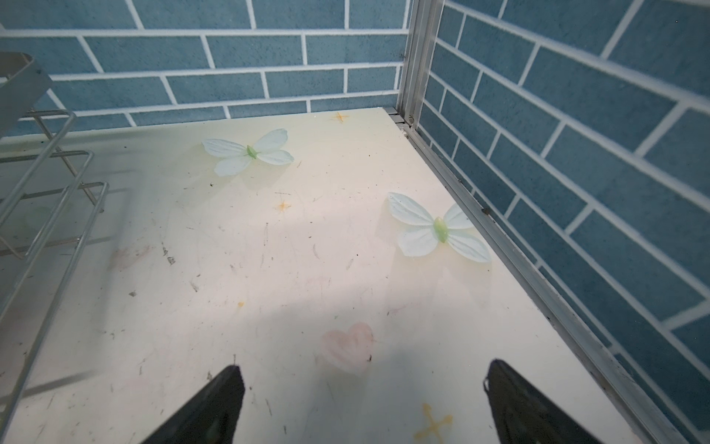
Input: Depth of pixel (x=559, y=370) from the viewer? Tell me briefly.
Output: Around 17.1 cm.
Input: For pixel (x=166, y=127) and pixel (x=502, y=390), which is farther from the camera? Tell me briefly.
Output: Pixel (x=166, y=127), it's more distant.
Input: Please tell me the depth of pixel (x=321, y=73) as seen from the camera. Tell me briefly.
Output: Estimated at 38.8 cm.
Input: Determine the distance from pixel (x=502, y=390) to pixel (x=501, y=202). Tell me briefly.
Output: Approximately 28.1 cm.
Input: Who's closer to the camera, pixel (x=501, y=202) or pixel (x=618, y=335)? Tell me briefly.
Output: Pixel (x=618, y=335), by the look of it.
Input: What is the distance between the camera and pixel (x=394, y=363)? Tell me briefly.
Output: Its depth is about 16.7 cm.
Input: If you stretched a string from pixel (x=618, y=335) straight to pixel (x=166, y=127), how long would it be? Tell me briefly.
Output: About 54.8 cm apart.
